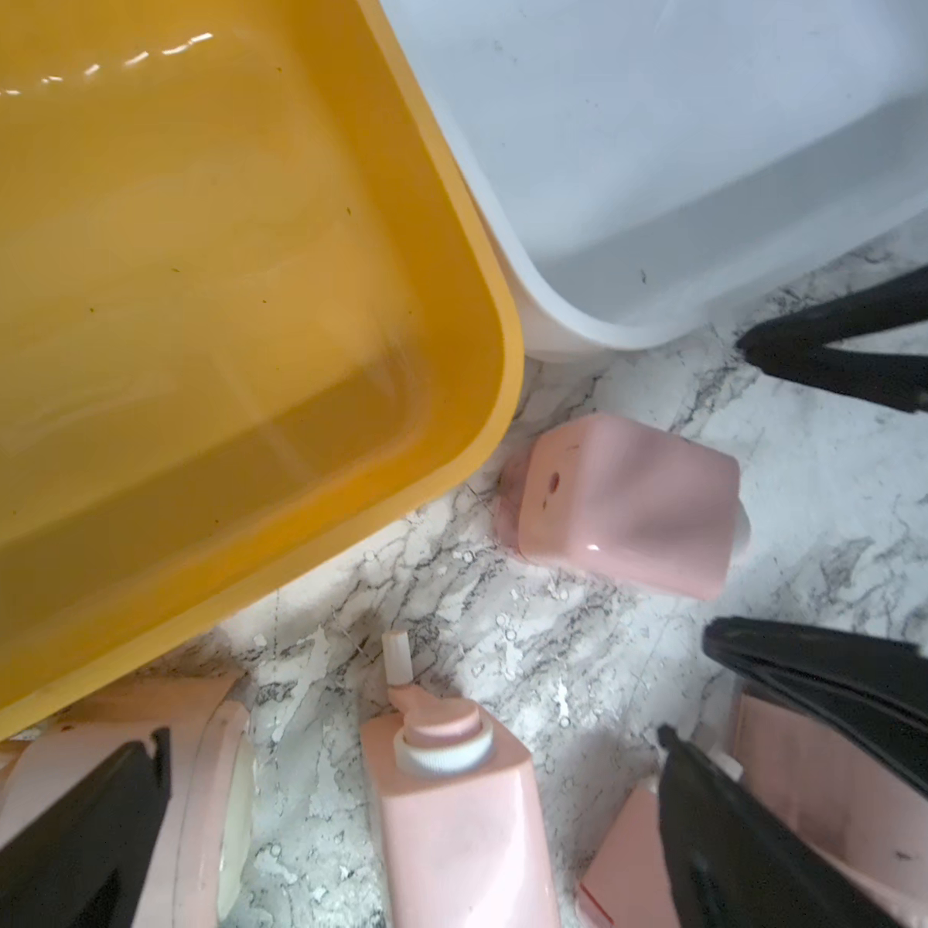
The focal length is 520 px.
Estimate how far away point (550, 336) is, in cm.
20.7
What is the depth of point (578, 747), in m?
0.248
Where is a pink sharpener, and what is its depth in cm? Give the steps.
Location: (460, 818)
Edge pixels: (371, 796), (533, 770)
Apparent span = √((533 − 371)² + (796 − 770)²) = 164 px
Actual span ≈ 5.2 cm
Distance from the camera = focal length × actual span ÷ apparent span = 520 × 5.2 ÷ 164 = 16.5 cm
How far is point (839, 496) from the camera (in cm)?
28.7
